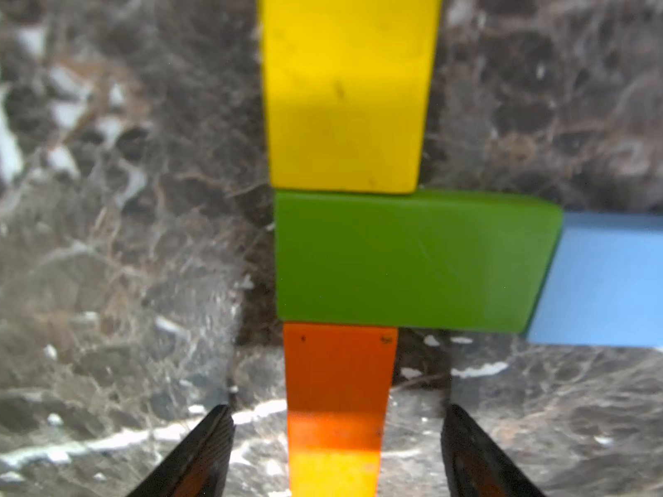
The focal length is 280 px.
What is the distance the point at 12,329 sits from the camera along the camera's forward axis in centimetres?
8.8

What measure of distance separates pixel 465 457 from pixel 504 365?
0.030m

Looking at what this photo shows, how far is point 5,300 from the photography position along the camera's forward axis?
8.4cm

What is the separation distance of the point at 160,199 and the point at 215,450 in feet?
0.218

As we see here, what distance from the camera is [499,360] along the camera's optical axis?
0.287 feet

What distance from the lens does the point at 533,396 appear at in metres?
0.092

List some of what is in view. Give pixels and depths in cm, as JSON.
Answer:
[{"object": "light blue block", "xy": [638, 279], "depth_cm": 6.0}, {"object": "green block", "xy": [409, 261], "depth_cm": 6.0}, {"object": "long yellow block", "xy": [346, 94], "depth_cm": 5.0}, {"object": "orange block", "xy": [339, 378], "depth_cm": 7.3}]

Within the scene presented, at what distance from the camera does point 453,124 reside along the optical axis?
64 millimetres

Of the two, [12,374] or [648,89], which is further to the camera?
[12,374]

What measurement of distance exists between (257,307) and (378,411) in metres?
0.044

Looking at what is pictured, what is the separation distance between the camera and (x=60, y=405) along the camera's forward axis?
100 millimetres

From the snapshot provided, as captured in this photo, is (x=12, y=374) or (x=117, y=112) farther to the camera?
(x=12, y=374)

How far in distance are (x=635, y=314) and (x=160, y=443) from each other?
15.3cm

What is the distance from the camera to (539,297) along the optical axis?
0.207 ft

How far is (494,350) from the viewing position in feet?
0.283

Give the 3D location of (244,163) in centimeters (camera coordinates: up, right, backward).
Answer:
(1.9, -2.1, -6.9)

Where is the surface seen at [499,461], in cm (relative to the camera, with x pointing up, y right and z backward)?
(-4.8, 4.1, -6.6)
